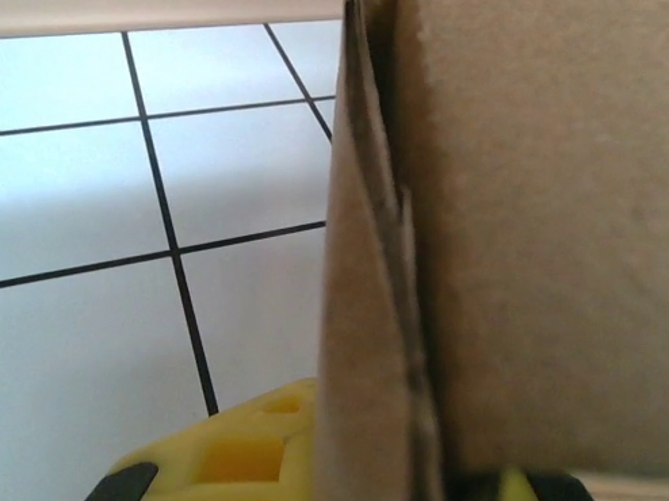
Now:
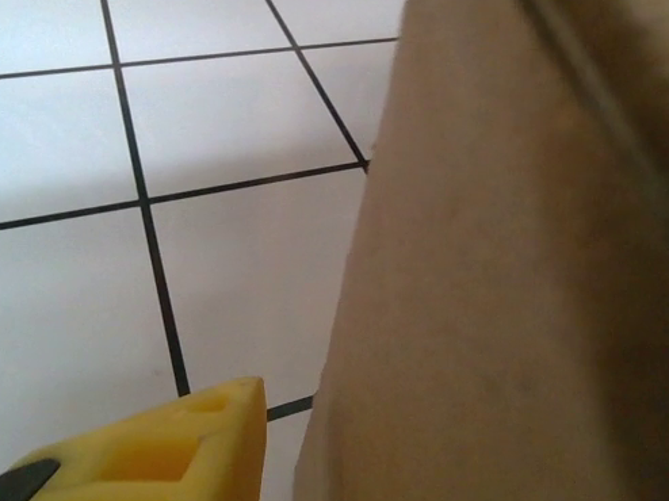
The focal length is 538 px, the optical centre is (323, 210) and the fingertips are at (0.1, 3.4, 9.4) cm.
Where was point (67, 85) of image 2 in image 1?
[98, 137]
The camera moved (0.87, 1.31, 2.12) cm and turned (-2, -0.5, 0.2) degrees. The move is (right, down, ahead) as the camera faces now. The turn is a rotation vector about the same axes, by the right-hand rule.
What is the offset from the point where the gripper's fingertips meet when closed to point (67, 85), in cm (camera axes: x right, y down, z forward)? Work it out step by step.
Same point in image 1: (98, 137)
Lens distortion: small
Corrected for the turn = (98, 137) rotated by (2, 0.5, -0.2) degrees = (102, 119)
Shift in x = 102 - 67 = 35 px
Pixels from centre = 102 - 323 = -221 px
Depth = (focal length * move right - pixels from centre * move ahead) / shift = (538 * 0.87 - (-221) * 2.12) / 35 = (468.06 - (-468.52)) / 35 = 936.58 / 35 = 26.8 cm
Right of the camera: about -12.9 cm
Down from the camera: about -6.3 cm
Offset = (right, down, depth) - fingertips = (-12.9, -6.3, 26.8) - (0.1, 3.4, 9.4) = (-13.0, -9.7, 17.4) cm
Would closing now pinch that exact spot? no
